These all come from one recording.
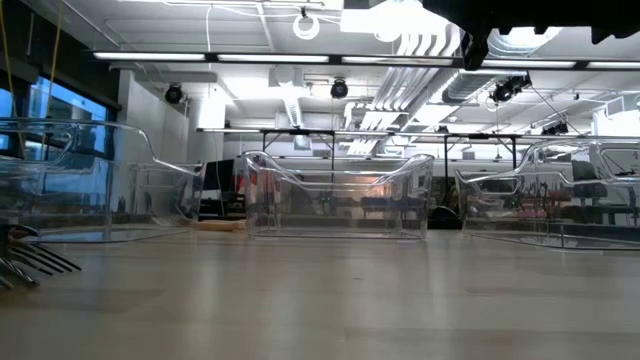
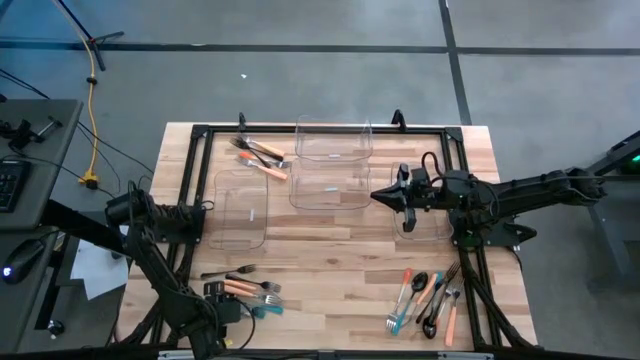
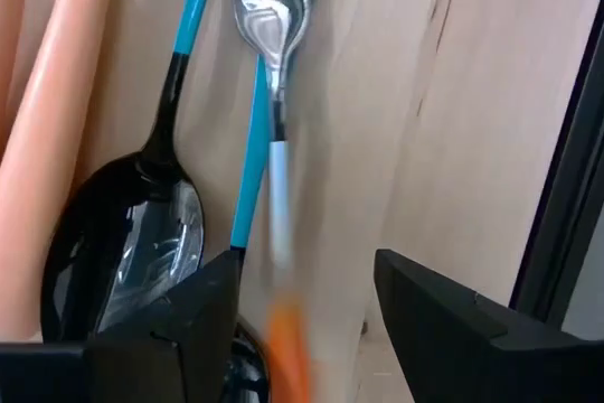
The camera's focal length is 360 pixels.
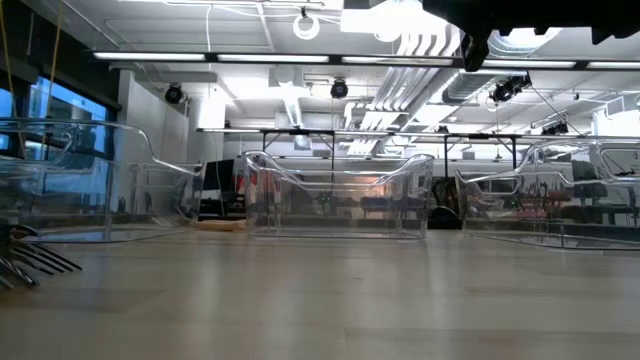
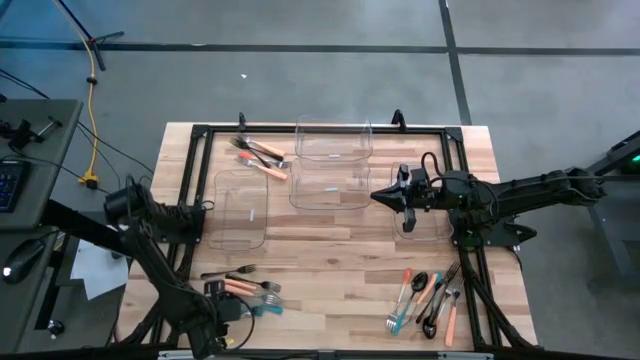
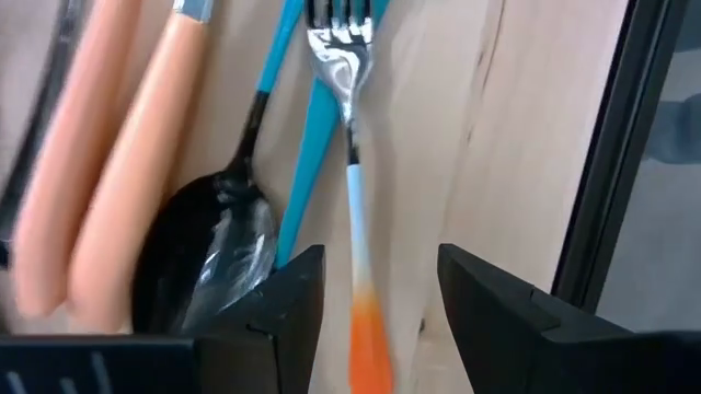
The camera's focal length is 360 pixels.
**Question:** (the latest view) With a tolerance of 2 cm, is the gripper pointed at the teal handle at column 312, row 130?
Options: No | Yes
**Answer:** No

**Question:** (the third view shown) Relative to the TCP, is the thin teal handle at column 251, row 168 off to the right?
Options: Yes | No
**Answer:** No

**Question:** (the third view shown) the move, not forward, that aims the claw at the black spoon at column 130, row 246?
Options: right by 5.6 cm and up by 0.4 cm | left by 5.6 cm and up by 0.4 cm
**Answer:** left by 5.6 cm and up by 0.4 cm

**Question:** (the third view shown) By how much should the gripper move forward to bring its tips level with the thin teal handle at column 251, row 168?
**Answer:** 1.4 cm

